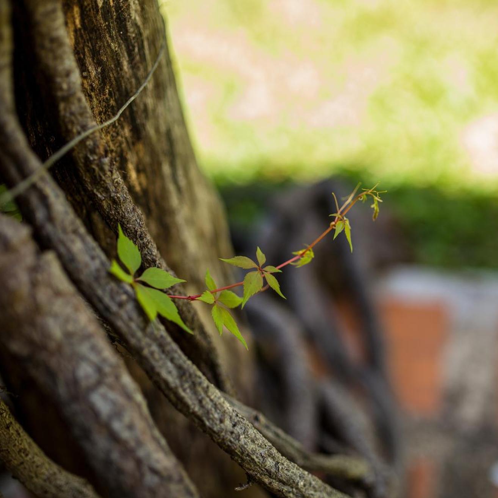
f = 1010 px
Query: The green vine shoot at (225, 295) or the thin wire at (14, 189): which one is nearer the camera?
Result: Going with the thin wire.
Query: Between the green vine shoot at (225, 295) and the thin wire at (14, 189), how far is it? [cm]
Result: 17.0 cm
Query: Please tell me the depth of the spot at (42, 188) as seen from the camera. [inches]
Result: The spot at (42, 188) sits about 22.7 in away.
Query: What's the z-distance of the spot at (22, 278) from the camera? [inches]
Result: Roughly 21.6 in from the viewpoint.
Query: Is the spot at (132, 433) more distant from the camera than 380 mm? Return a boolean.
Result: true
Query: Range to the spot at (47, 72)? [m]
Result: Close to 0.601 m.
